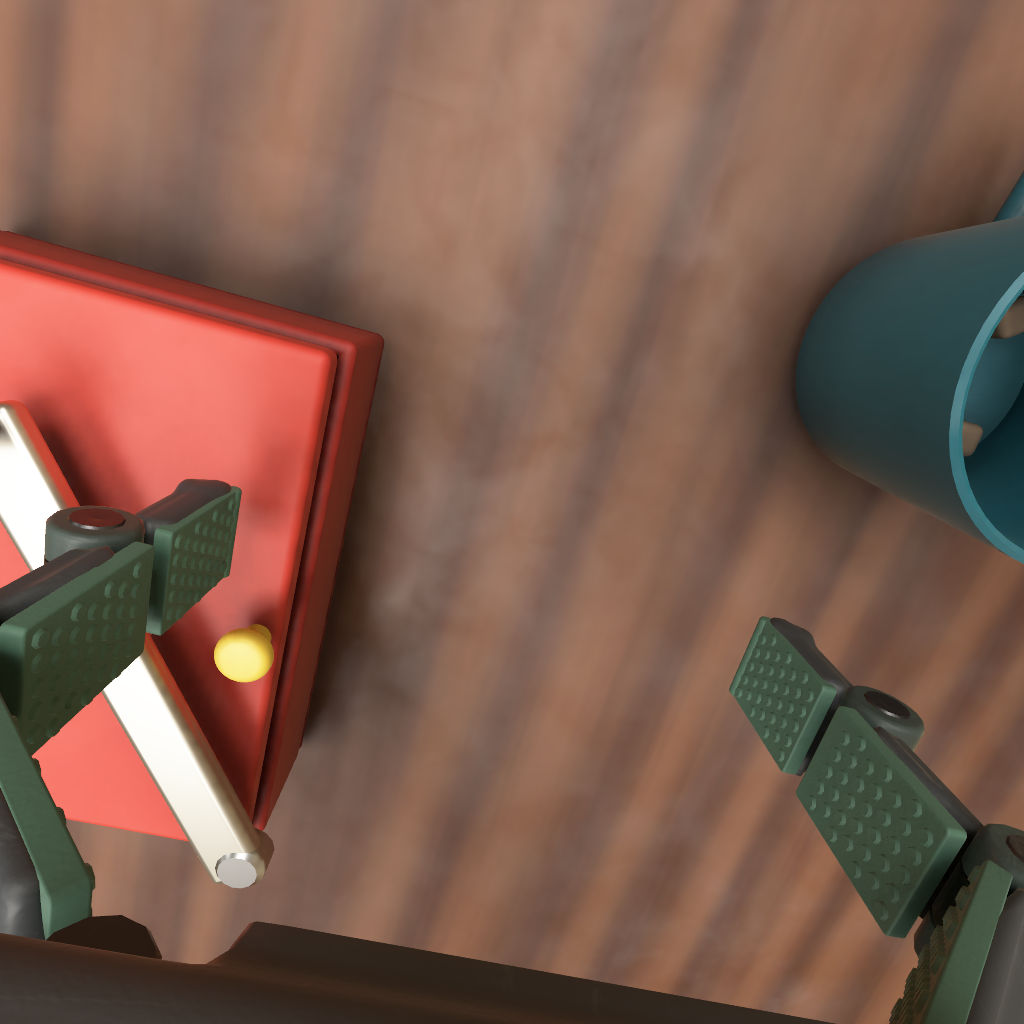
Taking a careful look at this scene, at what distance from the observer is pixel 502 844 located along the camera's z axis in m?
0.298

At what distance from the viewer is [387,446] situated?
0.239 meters

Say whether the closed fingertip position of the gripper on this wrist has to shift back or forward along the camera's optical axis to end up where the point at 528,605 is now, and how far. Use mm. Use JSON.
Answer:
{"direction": "forward", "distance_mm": 91}

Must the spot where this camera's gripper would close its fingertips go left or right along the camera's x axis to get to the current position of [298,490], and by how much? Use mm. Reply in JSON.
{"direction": "left", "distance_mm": 57}

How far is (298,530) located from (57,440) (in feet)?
0.221

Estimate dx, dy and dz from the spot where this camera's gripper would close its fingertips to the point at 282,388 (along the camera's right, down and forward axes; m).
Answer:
(-0.058, -0.055, 0.002)

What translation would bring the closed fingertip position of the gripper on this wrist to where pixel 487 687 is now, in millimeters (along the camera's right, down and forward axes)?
(-7, 53, 103)

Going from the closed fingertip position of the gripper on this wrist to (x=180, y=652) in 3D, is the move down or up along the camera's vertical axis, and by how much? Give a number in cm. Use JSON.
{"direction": "down", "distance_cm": 2.1}

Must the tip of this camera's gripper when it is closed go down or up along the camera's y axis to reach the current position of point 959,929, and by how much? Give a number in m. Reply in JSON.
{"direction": "down", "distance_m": 0.032}

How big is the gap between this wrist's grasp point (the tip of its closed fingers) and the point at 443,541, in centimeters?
8.6

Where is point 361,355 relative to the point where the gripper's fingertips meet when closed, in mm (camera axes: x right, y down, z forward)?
(-41, -68, 19)

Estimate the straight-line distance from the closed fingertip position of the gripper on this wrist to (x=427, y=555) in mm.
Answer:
89

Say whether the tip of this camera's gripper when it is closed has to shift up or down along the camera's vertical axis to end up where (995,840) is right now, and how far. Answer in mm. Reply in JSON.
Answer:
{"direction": "down", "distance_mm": 30}

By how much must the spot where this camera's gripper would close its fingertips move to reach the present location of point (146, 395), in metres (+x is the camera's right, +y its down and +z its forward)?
(-0.094, -0.053, 0.001)

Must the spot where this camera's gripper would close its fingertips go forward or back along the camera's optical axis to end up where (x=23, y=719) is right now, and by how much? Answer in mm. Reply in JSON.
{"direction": "back", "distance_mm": 76}

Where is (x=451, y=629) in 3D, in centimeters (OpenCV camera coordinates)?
(-2.5, 4.8, 26.3)

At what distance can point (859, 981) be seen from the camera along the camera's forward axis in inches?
13.00

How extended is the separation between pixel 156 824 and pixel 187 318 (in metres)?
0.167

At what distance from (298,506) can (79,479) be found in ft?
0.196

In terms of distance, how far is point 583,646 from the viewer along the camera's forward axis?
0.874 ft
